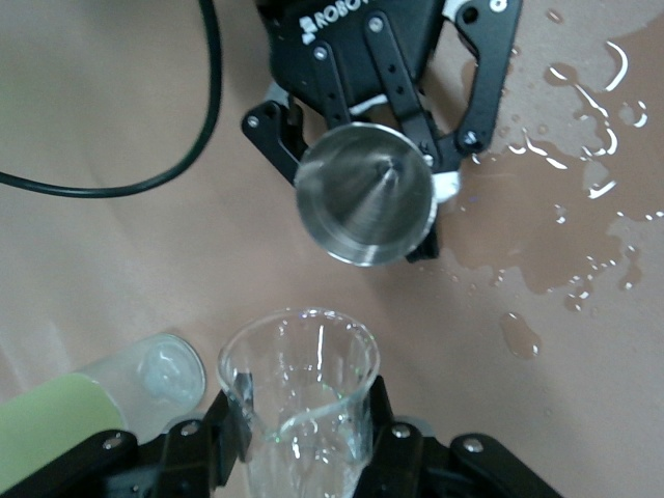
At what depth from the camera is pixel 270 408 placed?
0.156 meters

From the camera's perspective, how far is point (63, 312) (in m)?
0.376

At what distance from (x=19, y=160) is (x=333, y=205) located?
36.0 centimetres

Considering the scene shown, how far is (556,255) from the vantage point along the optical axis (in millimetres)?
233

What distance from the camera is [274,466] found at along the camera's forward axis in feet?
0.407

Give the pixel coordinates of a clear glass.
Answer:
[298,379]

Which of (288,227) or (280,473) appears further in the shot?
(288,227)

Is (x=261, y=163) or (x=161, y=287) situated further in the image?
(x=161, y=287)

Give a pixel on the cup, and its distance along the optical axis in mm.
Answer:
[365,193], 166 mm

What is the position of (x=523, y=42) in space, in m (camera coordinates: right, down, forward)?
(0.106, -0.117, 0.223)

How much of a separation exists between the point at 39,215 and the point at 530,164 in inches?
16.17

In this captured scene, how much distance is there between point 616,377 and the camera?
0.232 metres

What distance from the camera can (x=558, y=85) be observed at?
0.220m

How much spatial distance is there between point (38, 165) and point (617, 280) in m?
0.458

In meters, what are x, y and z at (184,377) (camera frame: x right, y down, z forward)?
(-0.119, 0.100, 0.316)

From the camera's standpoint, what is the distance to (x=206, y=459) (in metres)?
0.103

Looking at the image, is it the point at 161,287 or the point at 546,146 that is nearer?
the point at 546,146

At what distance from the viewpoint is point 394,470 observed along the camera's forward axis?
0.093 metres

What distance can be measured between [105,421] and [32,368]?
0.225 metres
